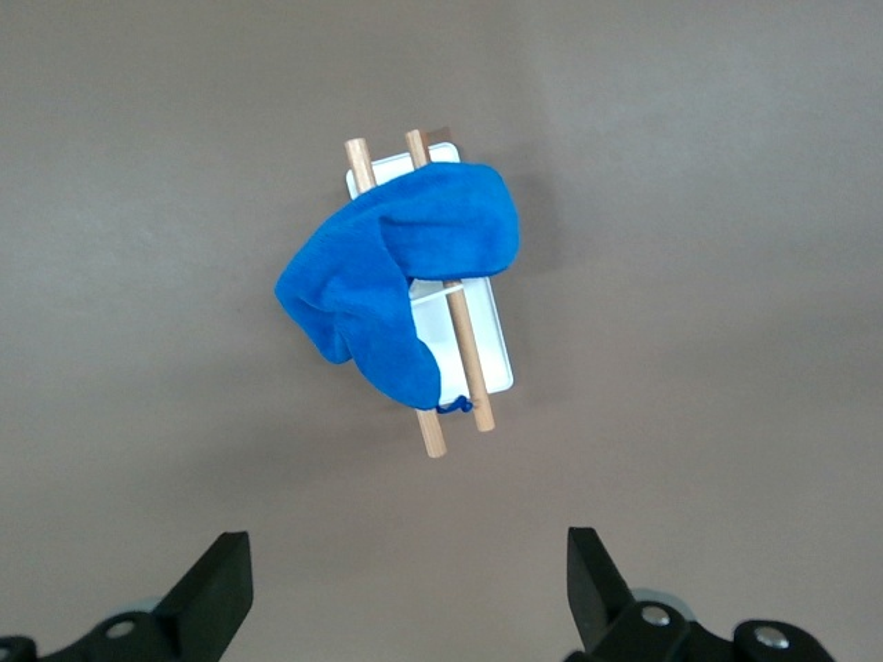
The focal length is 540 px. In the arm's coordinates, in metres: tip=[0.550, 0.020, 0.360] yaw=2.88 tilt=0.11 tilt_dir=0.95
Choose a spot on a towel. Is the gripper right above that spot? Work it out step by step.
Towel: at (443, 221)
Where the gripper would land: (449, 332)
Gap right in the image ≈ 0.002 m
Gap up in the image ≈ 0.099 m
Image right, in the arm's axes = (cos(yaw), sin(yaw)) = (cos(2.88), sin(2.88)) = (-0.966, 0.259)
Image up, in the arm's axes = (-sin(yaw), cos(yaw)) = (-0.259, -0.966)
Move = gap right × image right + gap up × image up = 0.002 × (-0.966, 0.259) + 0.099 × (-0.259, -0.966) = (-0.028, -0.095) m
Target = tip + move = (0.550, 0.020) + (-0.028, -0.095) = (0.522, -0.075) m
Length of the move = √((-0.028)² + (-0.095)²) = 0.099 m
Lined up (within 0.02 m)? 0.099 ≥ 0.02, so no
